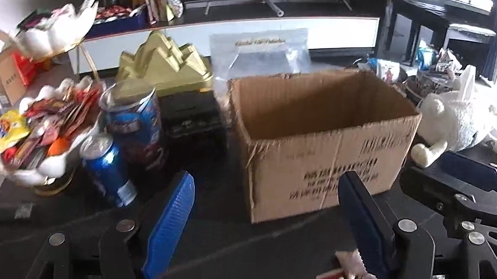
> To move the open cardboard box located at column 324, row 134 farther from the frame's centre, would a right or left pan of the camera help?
left
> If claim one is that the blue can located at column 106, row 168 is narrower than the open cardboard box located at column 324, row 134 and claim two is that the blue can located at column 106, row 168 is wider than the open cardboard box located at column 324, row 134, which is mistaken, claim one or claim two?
claim two
